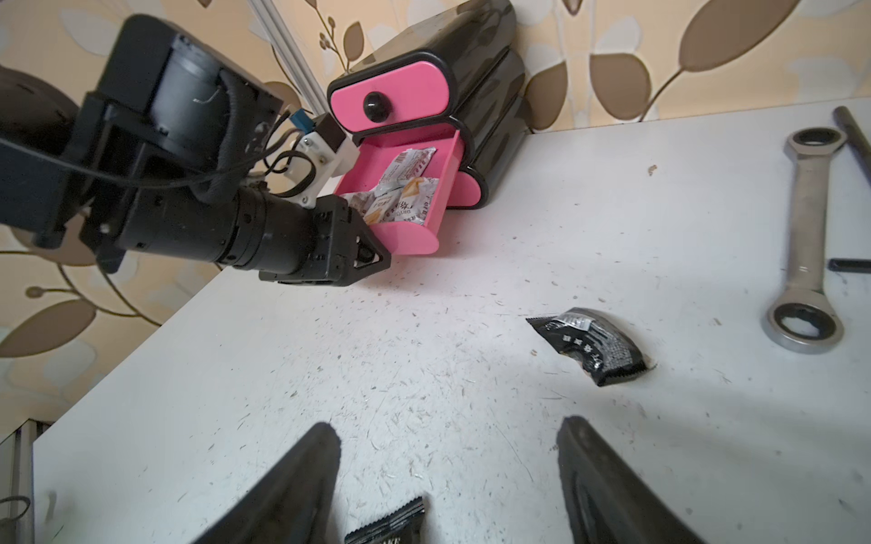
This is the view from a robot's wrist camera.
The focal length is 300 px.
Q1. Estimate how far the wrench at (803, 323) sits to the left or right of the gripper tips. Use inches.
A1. Right: 9.3 inches.

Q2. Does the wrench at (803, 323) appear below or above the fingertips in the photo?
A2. Above.

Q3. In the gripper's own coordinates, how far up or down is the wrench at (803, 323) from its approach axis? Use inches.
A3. Down: 1.3 inches.

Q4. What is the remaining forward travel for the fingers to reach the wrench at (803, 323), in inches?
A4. 4.0 inches.

